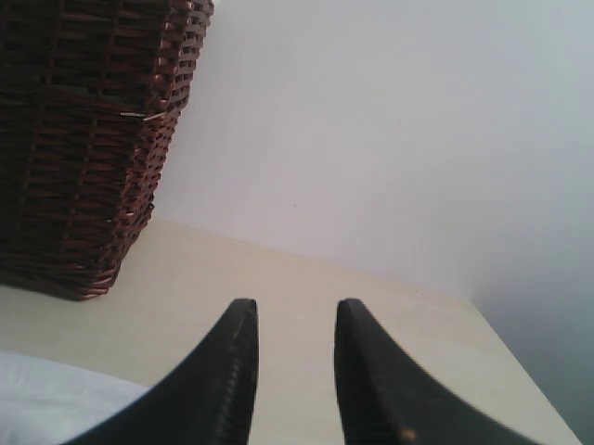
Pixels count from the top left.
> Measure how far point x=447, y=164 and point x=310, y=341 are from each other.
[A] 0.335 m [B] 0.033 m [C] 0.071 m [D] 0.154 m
[A] 0.335 m
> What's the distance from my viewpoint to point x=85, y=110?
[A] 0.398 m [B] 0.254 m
[A] 0.398 m
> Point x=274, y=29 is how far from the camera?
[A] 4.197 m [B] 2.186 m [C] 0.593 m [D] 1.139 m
[C] 0.593 m
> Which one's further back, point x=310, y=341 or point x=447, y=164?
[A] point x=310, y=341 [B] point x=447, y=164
[B] point x=447, y=164
